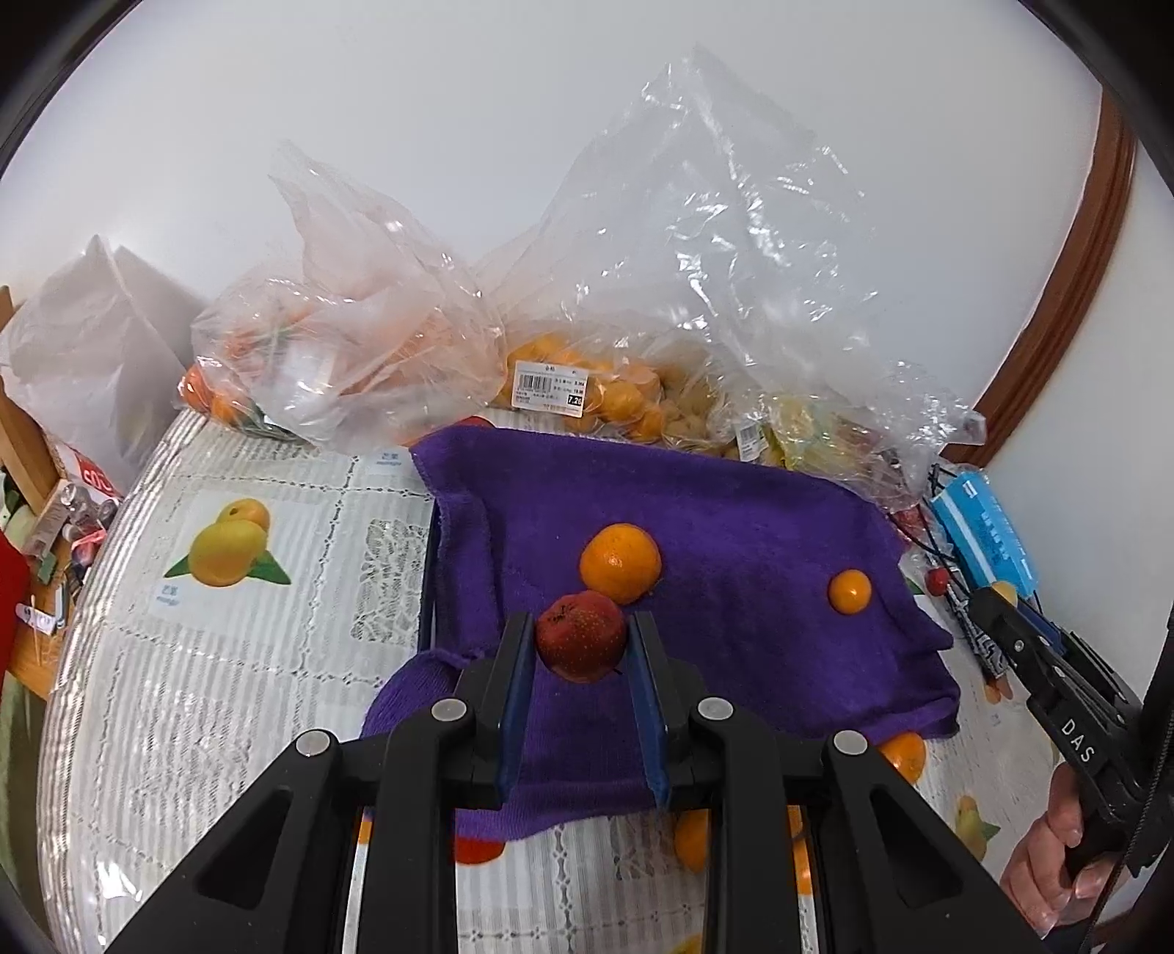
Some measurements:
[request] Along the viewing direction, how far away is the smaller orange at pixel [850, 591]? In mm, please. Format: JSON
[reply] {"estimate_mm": 265}
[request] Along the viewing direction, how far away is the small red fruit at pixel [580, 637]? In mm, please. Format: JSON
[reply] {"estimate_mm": 106}
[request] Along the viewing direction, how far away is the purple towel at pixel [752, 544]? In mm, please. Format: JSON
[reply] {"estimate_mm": 304}
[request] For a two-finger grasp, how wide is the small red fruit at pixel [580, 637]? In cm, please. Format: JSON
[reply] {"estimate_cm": 2.3}
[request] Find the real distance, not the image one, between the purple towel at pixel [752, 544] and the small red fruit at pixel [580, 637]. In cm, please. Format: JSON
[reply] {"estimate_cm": 23.4}
